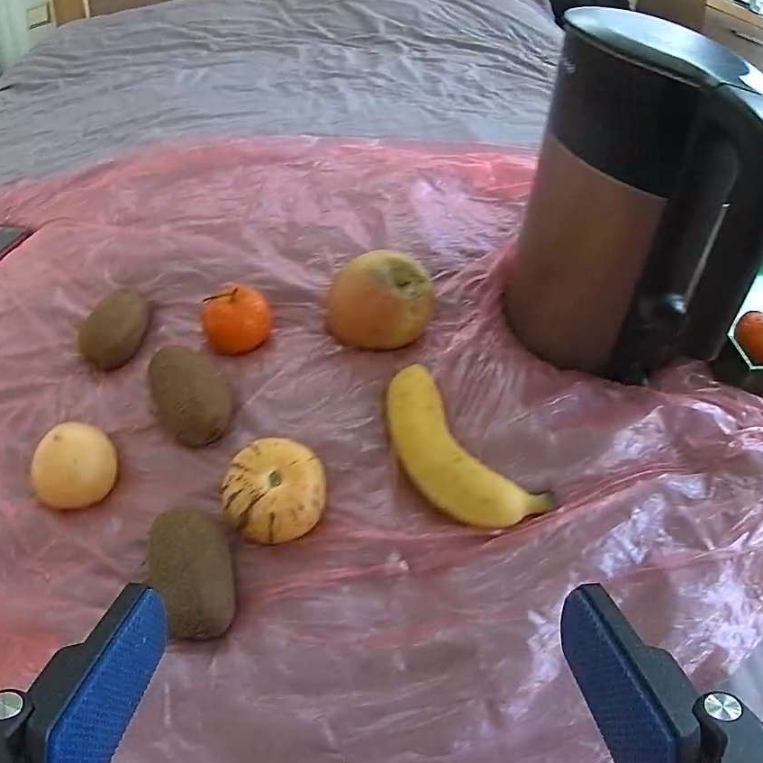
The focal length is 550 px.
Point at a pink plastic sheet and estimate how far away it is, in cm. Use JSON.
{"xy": [374, 696], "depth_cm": 21.8}
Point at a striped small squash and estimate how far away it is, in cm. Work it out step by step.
Position in the image: (274, 488)
Endpoints: (273, 437), (273, 544)
Span in pixels = 544 - 437 = 107 px
Physical span ~ 5.5 cm
Distance = focal length * physical span / span in pixels = 550 * 5.5 / 107 = 28.3 cm
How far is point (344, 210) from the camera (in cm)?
45.4
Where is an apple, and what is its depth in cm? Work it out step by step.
Position in the image: (381, 301)
Endpoints: (325, 300), (434, 300)
Span in pixels = 434 - 325 = 109 px
Physical span ~ 7.2 cm
Distance = focal length * physical span / span in pixels = 550 * 7.2 / 109 = 36.3 cm
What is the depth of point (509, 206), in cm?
47.0
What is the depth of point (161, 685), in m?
0.218
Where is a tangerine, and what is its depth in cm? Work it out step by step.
Position in the image: (235, 318)
Endpoints: (202, 332), (270, 307)
Span in pixels = sqrt((270 - 202)**2 + (332 - 307)**2) = 72 px
Physical span ~ 4.8 cm
Distance = focal length * physical span / span in pixels = 550 * 4.8 / 72 = 36.7 cm
